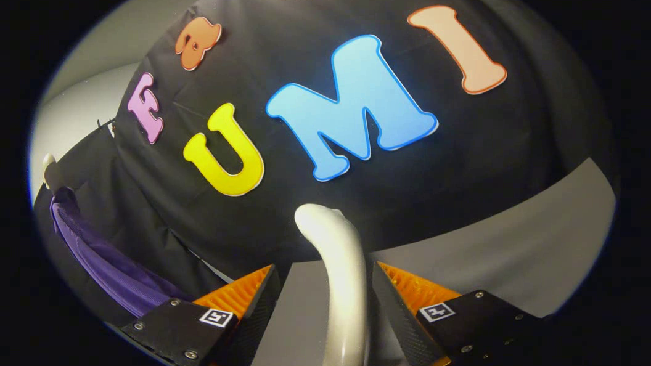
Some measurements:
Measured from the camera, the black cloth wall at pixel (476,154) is 15.6 inches away.
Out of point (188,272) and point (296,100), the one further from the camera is point (188,272).
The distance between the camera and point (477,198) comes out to 17.8 inches.
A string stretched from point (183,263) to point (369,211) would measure 38.6 inches.
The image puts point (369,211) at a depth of 21.8 inches.
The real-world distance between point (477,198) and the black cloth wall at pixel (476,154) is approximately 5.9 inches.
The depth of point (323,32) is 13.3 inches.
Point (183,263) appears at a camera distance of 30.8 inches.
